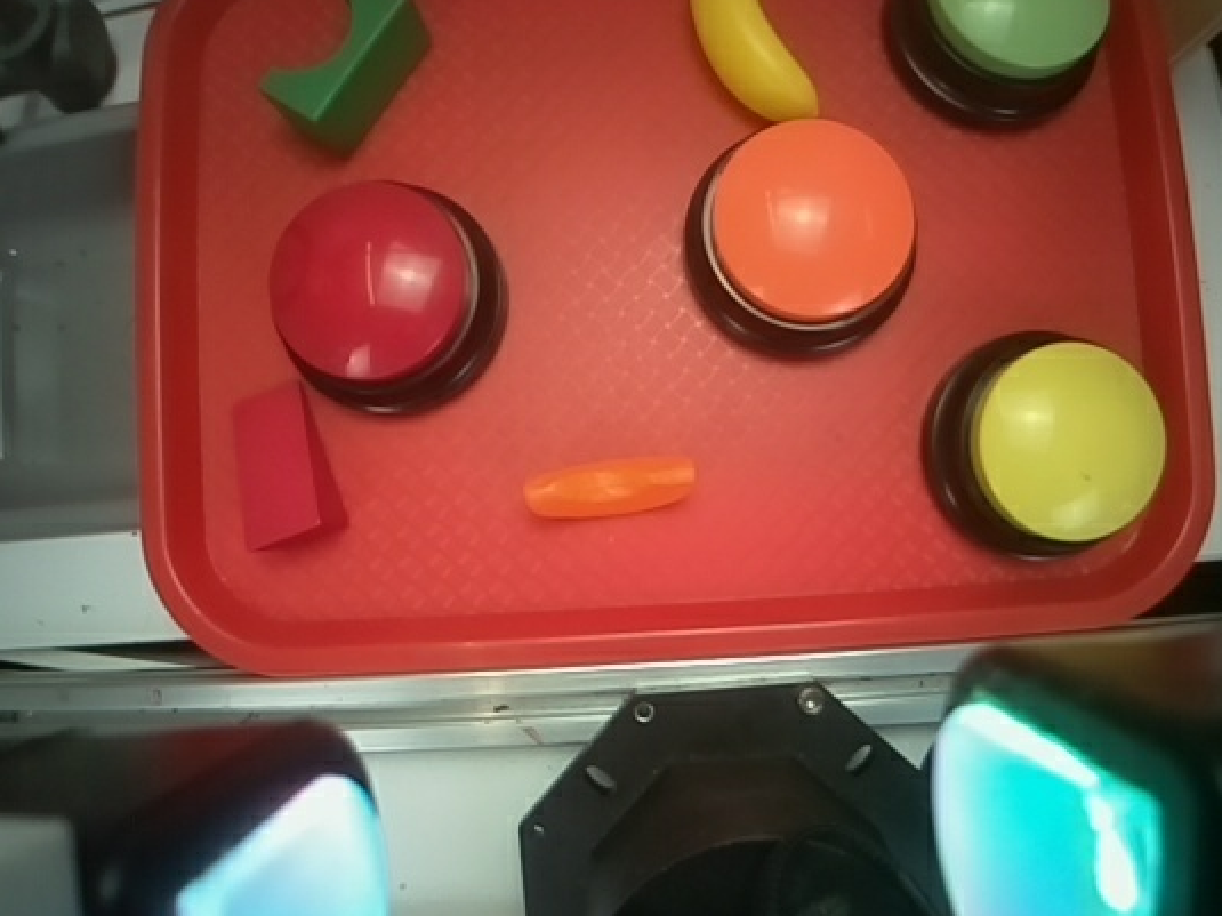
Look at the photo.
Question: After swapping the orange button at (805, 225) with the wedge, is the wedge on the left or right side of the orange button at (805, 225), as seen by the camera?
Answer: right

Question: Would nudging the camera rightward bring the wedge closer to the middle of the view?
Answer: no

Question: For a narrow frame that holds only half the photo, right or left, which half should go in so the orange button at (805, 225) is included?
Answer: right

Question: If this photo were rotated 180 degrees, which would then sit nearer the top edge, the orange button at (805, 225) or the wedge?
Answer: the wedge

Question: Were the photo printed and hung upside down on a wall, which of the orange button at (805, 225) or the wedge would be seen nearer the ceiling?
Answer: the wedge

